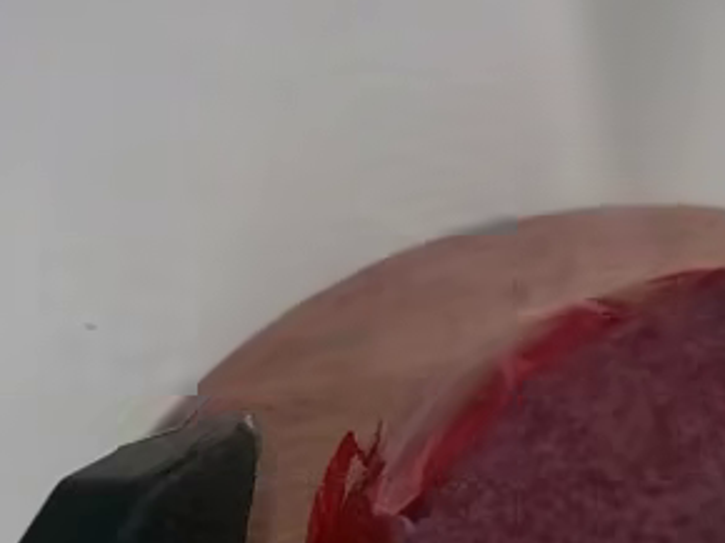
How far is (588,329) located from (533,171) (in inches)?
4.10

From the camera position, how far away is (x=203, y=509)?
0.085m

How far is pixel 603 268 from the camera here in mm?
137

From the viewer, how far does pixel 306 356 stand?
0.452 ft

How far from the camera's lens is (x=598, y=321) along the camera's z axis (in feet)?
0.232

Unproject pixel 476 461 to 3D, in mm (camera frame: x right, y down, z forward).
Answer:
(8, 13, 65)

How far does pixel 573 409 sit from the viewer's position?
0.214ft

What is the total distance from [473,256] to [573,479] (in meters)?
0.084

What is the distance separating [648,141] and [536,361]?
11.2 cm

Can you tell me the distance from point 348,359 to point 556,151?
6.1 cm

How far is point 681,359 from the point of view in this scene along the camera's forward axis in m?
0.065

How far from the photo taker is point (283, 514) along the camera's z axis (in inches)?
4.65

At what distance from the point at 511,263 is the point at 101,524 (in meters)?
0.082

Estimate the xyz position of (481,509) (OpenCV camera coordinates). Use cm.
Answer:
(0.8, 1.5, 6.2)

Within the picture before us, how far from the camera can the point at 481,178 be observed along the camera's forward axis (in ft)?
0.567

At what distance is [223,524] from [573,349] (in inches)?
1.51

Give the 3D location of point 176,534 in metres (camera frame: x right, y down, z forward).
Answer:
(-0.014, 0.020, 0.078)

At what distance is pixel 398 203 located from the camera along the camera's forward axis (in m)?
0.173
